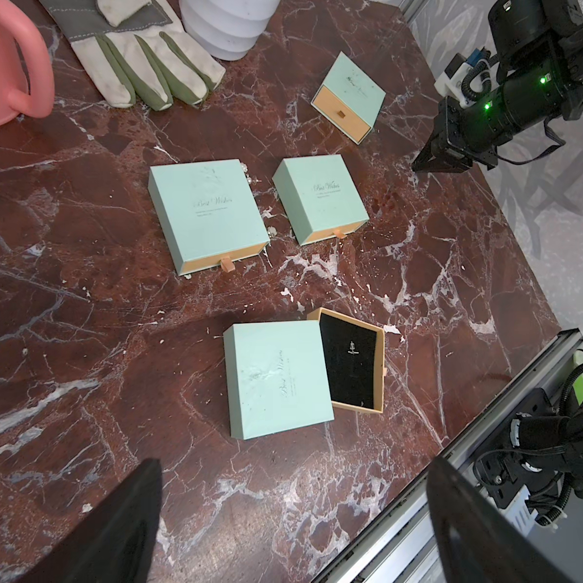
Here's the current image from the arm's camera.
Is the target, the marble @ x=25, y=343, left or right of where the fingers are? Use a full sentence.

In this image, the marble @ x=25, y=343 sits on the gripper's left.

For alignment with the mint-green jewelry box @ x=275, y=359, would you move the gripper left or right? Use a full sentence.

Relative to the end effector, the mint-green jewelry box @ x=275, y=359 falls on the left.

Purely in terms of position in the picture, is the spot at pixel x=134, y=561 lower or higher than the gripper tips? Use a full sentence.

The spot at pixel x=134, y=561 is lower in the picture.

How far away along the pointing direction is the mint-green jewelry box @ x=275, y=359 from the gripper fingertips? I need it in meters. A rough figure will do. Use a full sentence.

The remaining forward travel before the fingers are even with the mint-green jewelry box @ x=275, y=359 is 0.18 m.

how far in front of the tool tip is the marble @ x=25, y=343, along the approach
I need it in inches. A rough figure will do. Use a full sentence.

Counting only the direction the gripper points, the marble @ x=25, y=343 is ahead of the jaw tips by 6 in.

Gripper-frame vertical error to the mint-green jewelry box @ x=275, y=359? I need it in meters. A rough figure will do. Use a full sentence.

The up/down move of the end effector in its own frame that lines it up with the mint-green jewelry box @ x=275, y=359 is 0.10 m down.

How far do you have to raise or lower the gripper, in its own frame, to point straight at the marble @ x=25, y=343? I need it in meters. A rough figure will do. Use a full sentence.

The up/down offset of the marble @ x=25, y=343 from the tool axis, in the tool frame, is 0.06 m down.

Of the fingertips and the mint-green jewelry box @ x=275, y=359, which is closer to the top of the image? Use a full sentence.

The mint-green jewelry box @ x=275, y=359 is nearer the top of the image than the fingertips.

